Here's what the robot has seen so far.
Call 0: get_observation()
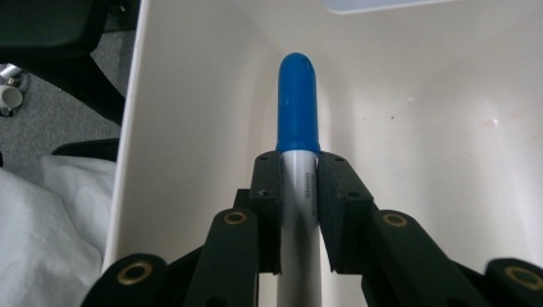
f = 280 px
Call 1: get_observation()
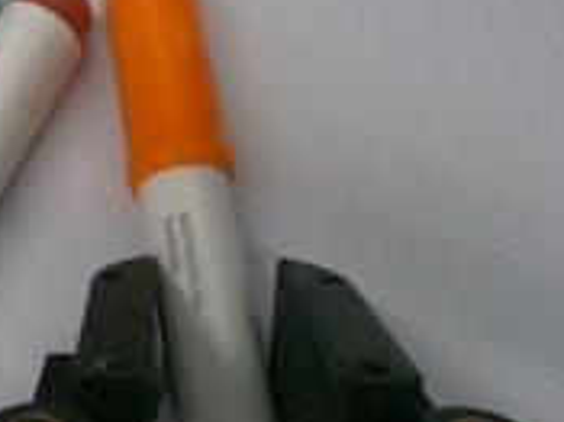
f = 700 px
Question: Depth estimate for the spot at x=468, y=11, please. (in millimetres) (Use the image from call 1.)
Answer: 147 mm.

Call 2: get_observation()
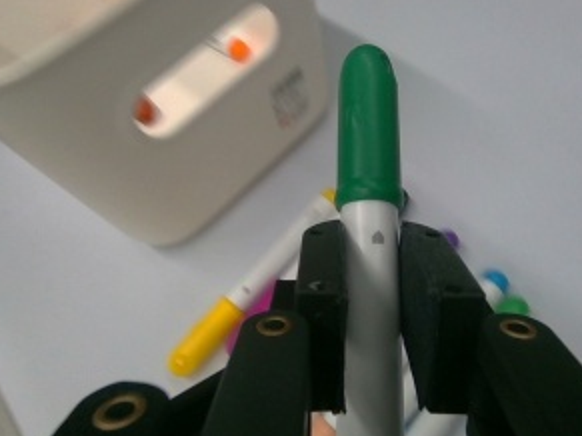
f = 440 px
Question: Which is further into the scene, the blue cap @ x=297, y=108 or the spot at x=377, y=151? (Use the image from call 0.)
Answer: The spot at x=377, y=151.

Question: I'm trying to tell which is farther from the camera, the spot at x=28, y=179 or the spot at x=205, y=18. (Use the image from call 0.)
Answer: The spot at x=28, y=179.

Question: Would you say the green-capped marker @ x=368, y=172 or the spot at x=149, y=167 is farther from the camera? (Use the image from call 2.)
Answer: The spot at x=149, y=167.

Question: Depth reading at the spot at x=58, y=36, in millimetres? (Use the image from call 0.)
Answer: 230 mm.

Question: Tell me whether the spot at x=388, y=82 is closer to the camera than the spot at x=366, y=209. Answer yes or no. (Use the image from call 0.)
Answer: No.

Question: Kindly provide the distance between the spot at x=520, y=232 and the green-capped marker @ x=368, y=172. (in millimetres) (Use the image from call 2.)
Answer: 172 mm.

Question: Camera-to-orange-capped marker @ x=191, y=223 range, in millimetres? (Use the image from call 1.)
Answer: 91 mm.

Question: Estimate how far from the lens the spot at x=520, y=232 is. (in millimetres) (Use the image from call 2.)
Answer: 236 mm.

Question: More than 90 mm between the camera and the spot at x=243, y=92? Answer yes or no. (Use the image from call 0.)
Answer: Yes.

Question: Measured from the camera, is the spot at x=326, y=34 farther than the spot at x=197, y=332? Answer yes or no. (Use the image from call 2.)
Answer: Yes.

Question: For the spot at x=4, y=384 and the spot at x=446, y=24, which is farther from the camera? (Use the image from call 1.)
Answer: The spot at x=446, y=24.

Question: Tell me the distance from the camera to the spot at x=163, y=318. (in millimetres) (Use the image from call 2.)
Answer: 260 mm.

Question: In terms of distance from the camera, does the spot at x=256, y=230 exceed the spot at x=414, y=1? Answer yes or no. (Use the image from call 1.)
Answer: No.

